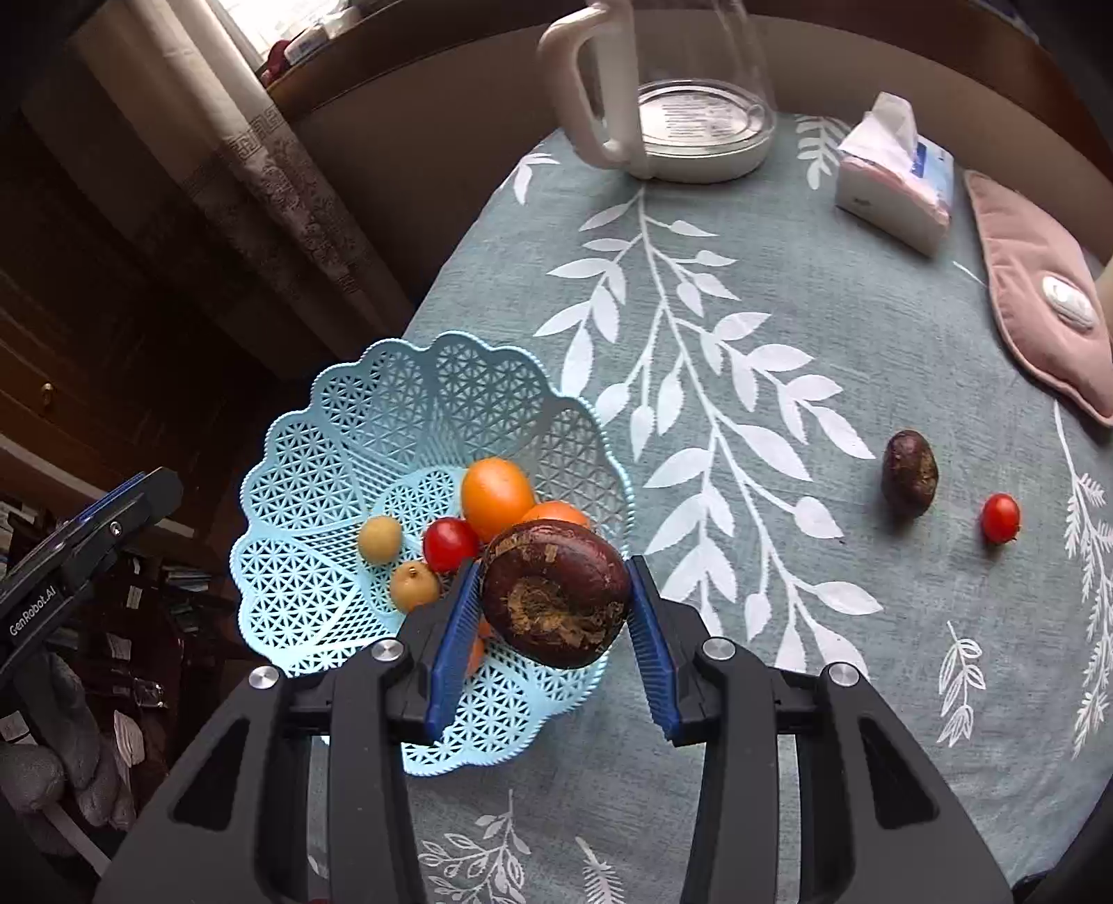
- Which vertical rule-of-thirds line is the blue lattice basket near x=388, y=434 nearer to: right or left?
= left
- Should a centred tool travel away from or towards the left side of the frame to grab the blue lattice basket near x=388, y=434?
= towards
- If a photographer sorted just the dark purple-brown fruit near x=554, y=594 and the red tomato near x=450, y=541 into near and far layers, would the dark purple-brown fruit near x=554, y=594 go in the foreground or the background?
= the foreground
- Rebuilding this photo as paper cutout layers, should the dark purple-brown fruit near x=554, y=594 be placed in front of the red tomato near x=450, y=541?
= yes
